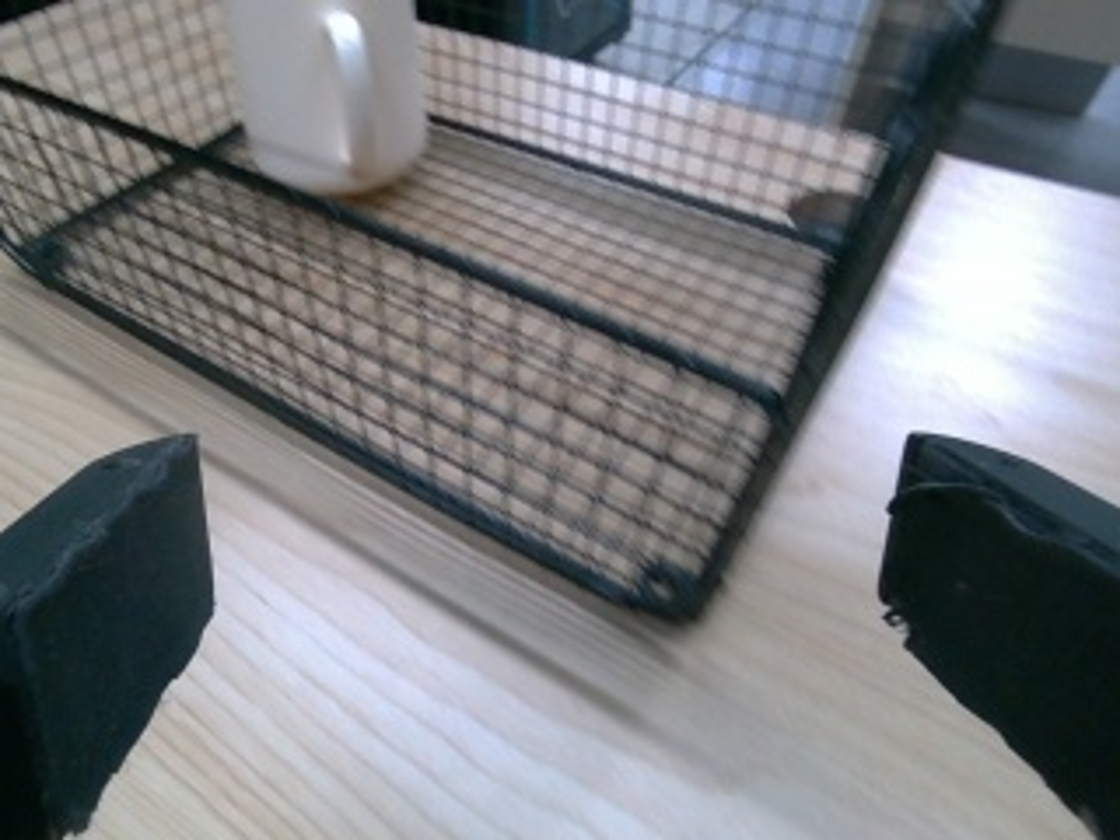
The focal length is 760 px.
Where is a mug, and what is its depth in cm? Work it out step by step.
Pixel: (327, 89)
Opposite edges: (239, 98), (425, 98)
Span in pixels = 425 - 239 = 186 px
Physical span ≈ 7.9 cm
Distance from the camera = focal length × physical span / span in pixels = 760 × 7.9 / 186 = 32.3 cm
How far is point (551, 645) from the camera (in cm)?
21.5
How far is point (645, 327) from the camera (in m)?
0.30
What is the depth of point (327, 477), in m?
0.26
